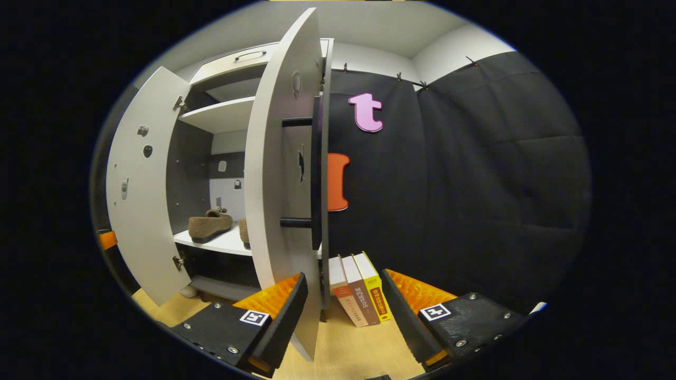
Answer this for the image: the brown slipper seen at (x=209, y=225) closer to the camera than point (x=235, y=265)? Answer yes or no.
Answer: Yes
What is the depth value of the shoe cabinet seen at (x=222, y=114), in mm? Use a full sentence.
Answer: Looking through the camera, the shoe cabinet seen at (x=222, y=114) is about 393 mm away.
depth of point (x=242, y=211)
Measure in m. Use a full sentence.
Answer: Point (x=242, y=211) sits 0.600 m from the camera.
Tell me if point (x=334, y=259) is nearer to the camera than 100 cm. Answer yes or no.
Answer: Yes
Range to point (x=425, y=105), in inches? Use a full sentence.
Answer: From where the picture was taken, point (x=425, y=105) is about 35.3 in away.
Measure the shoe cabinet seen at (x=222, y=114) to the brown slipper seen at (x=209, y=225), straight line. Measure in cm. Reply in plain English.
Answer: Straight-line distance, the shoe cabinet seen at (x=222, y=114) to the brown slipper seen at (x=209, y=225): 39.7 cm.
